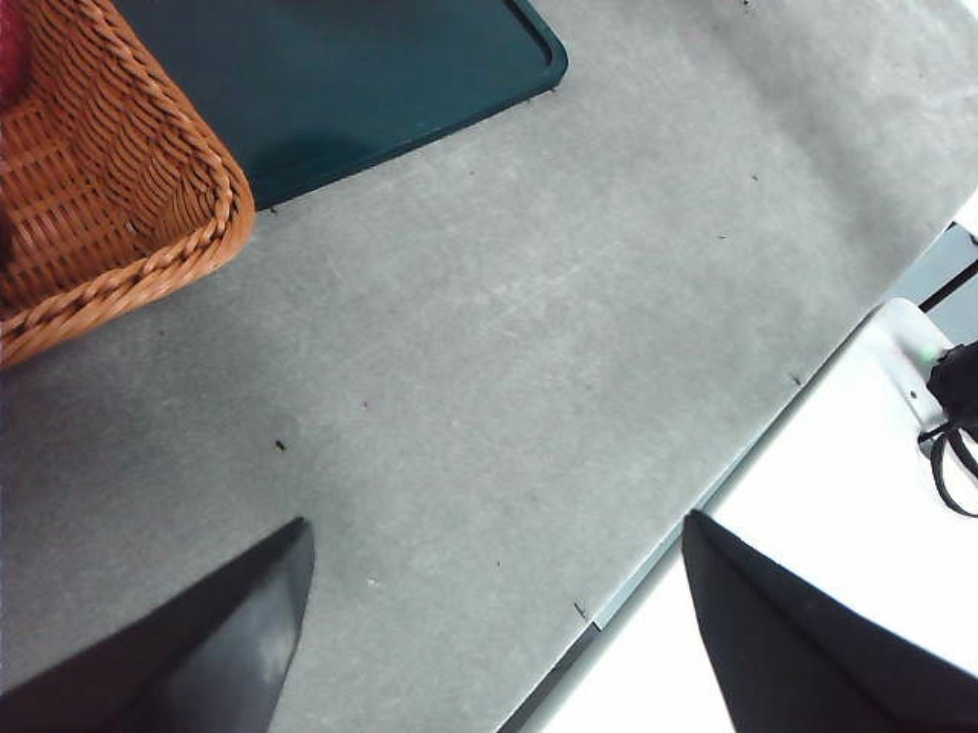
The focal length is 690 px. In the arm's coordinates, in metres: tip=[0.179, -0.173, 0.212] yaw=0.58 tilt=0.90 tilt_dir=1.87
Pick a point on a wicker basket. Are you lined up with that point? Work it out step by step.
Wicker basket: pixel (139, 229)
Going straight down, the gripper lands at: (345, 655)
Error right in the picture ~ -0.111 m
Error up in the picture ~ 0.168 m
Picture right, in the arm's axes = (cos(yaw), sin(yaw)) = (cos(0.58), sin(0.58)) = (0.836, 0.548)
Picture up, in the arm's axes = (-sin(yaw), cos(yaw)) = (-0.548, 0.836)
Move = error right * picture right + error up * picture up = -0.111 * (0.836, 0.548) + 0.168 * (-0.548, 0.836) = (-0.185, 0.080) m
Goal = tip + move = (0.179, -0.173) + (-0.185, 0.080) = (-0.006, -0.093) m
Distance to move = sqrt((-0.185)**2 + 0.080**2) = 0.202 m
Lined up (within 0.02 m)? 0.202 >= 0.02, so no
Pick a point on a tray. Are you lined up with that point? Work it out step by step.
Tray: pixel (384, 77)
Going straight down, the gripper lands at: (345, 655)
Error right in the picture ~ -0.012 m (as if seen from straight overhead; perspective puts the point's pixel right of the landing spot)
Error up in the picture ~ 0.312 m
Picture right, in the arm's axes = (cos(yaw), sin(yaw)) = (cos(0.58), sin(0.58)) = (0.836, 0.548)
Picture up, in the arm's axes = (-sin(yaw), cos(yaw)) = (-0.548, 0.836)
Move = error right * picture right + error up * picture up = -0.012 * (0.836, 0.548) + 0.312 * (-0.548, 0.836) = (-0.181, 0.254) m
Goal = tip + move = (0.179, -0.173) + (-0.181, 0.254) = (-0.002, 0.081) m
Distance to move = sqrt((-0.181)**2 + 0.254**2) = 0.312 m
Lined up (within 0.02 m)? 0.312 >= 0.02, so no
